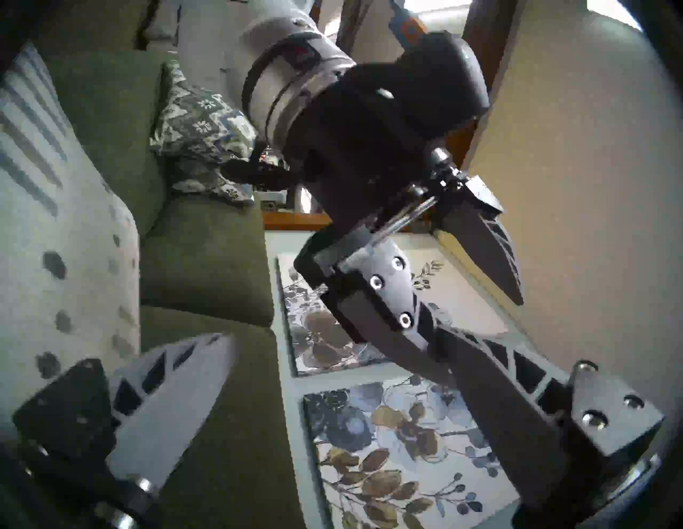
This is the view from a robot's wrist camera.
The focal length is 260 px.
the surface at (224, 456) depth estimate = 44.8 cm
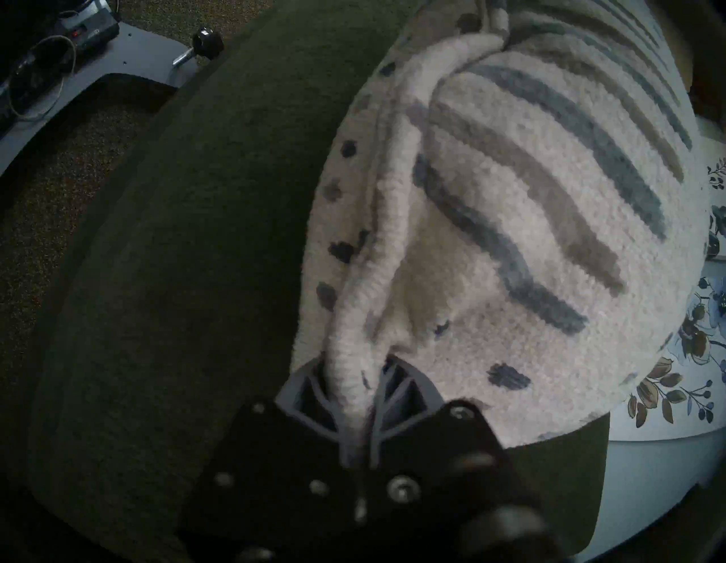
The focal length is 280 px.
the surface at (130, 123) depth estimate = 41.4 cm
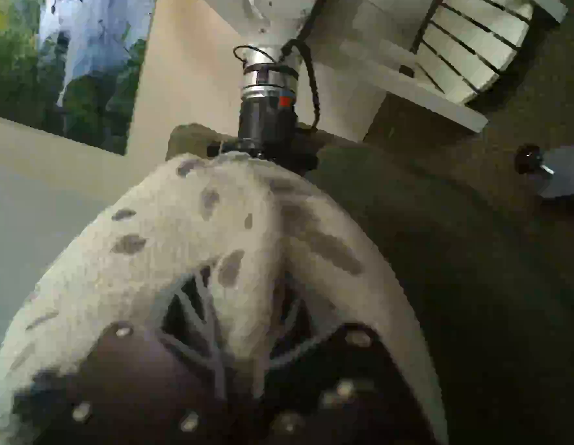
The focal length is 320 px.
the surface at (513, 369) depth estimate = 24.0 cm
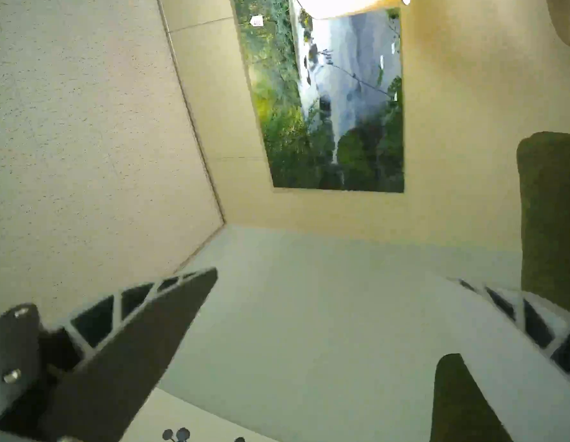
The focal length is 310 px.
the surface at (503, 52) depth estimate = 107.6 cm
